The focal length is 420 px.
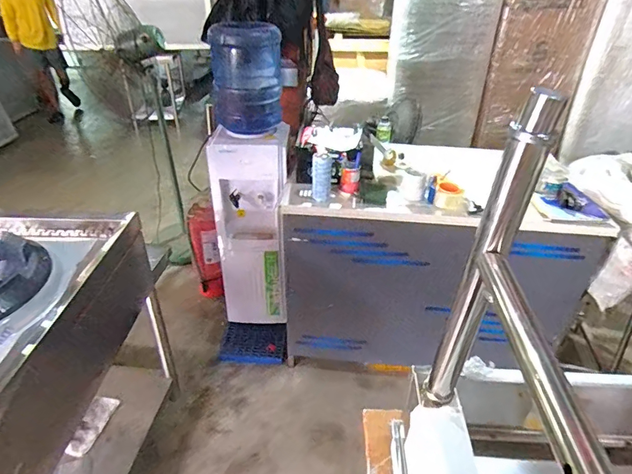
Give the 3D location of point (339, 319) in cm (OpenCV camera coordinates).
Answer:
(10.5, 36.1, 183.4)

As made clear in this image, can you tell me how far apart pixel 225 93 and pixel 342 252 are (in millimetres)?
738

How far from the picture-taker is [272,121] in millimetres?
1654

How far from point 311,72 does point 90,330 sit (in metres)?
1.52

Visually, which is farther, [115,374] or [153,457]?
[115,374]

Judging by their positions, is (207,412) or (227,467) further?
(207,412)

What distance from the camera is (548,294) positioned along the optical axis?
151.6 centimetres

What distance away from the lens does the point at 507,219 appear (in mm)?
463

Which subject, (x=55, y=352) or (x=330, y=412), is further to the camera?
(x=330, y=412)

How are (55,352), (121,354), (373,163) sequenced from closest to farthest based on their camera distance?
1. (55,352)
2. (373,163)
3. (121,354)

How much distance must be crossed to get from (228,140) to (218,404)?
1.12m

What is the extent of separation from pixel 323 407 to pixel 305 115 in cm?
136.9

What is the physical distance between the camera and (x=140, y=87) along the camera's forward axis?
2.25m

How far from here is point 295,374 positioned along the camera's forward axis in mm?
1952

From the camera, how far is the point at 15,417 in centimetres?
68.2

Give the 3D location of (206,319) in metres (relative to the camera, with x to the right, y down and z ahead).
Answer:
(-0.613, 0.463, 2.340)

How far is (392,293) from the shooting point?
1769 millimetres

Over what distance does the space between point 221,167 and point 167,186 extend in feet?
4.18

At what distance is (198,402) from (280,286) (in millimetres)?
621

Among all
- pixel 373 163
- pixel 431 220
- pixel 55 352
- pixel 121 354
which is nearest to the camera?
pixel 55 352

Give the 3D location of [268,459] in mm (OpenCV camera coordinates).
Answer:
(-183, 860, 1615)

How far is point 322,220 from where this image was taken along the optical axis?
1.54m

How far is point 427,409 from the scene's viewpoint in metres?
0.66
